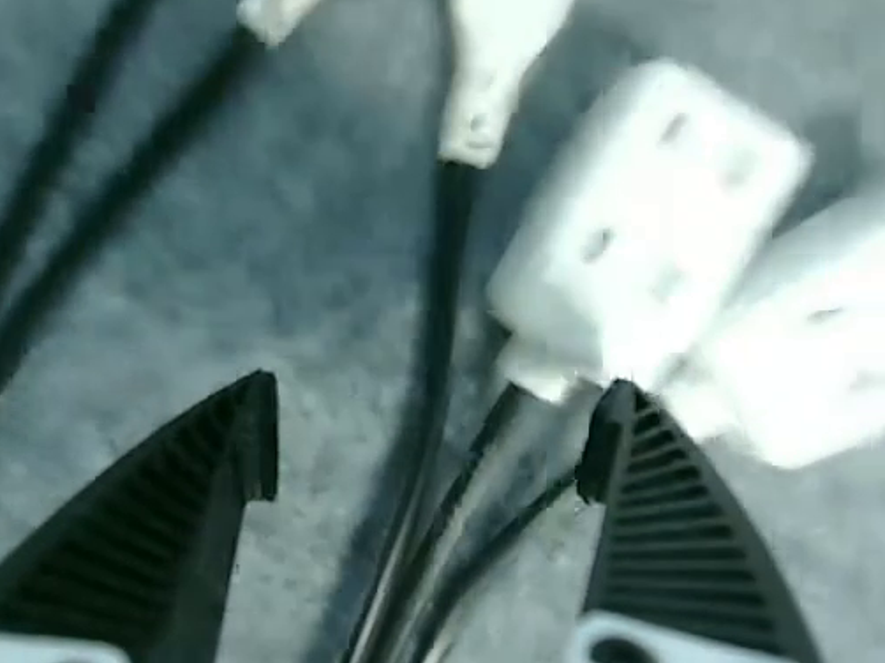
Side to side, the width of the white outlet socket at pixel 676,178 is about 0.032 m.
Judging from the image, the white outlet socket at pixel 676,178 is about 0.049 m long.
